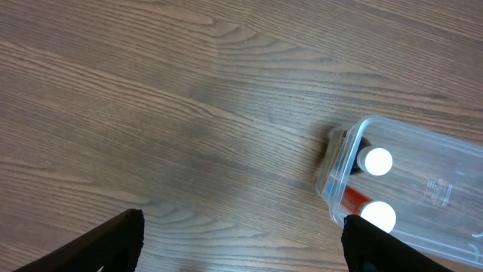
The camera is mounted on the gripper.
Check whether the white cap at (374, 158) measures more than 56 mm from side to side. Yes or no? no
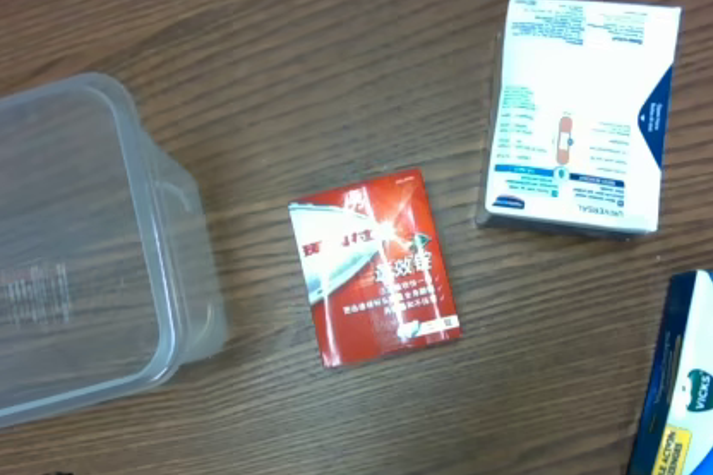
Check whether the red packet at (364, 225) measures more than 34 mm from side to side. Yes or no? yes
